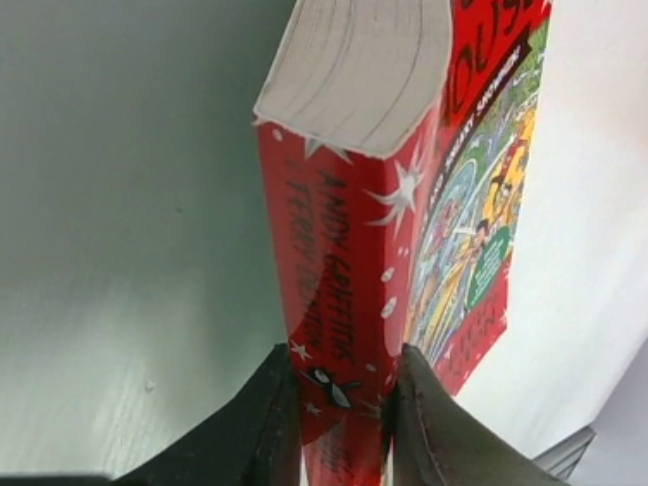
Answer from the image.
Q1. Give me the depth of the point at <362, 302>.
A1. approximately 4.1 inches

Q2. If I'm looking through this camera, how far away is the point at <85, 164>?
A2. approximately 4.8 inches

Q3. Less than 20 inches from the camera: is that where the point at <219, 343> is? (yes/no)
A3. yes

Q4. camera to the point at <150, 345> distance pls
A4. approximately 6.3 inches

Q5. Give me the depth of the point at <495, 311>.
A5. approximately 10.3 inches

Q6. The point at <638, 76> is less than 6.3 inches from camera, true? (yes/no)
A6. no

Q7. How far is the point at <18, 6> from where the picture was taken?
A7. approximately 4.0 inches

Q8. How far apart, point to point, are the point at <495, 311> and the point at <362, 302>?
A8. approximately 6.6 inches

